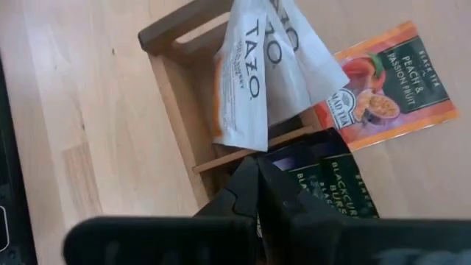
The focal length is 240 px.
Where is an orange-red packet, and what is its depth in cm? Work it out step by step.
Position in the image: (393, 101)
Opposite edges: (356, 45), (397, 135)
Span in pixels = sqrt((397 - 356)^2 + (135 - 45)^2) = 99 px
Real span ≈ 6.4 cm
Depth = focal length * real span / span in pixels = 240 * 6.4 / 99 = 15.5 cm
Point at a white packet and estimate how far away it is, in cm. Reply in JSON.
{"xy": [241, 127], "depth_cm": 12.0}
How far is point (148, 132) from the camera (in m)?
0.203
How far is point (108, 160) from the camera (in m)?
0.214
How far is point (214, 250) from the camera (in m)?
0.035
